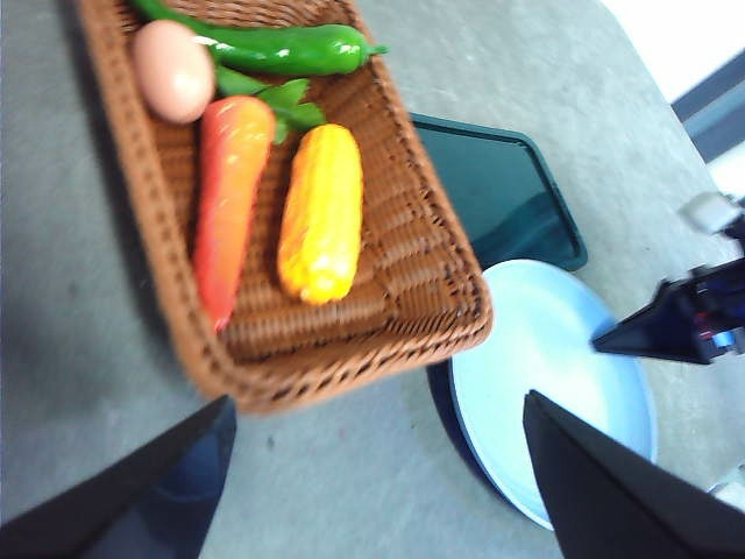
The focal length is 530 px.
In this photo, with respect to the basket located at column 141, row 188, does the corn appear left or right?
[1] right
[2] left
1
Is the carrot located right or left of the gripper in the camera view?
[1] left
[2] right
1
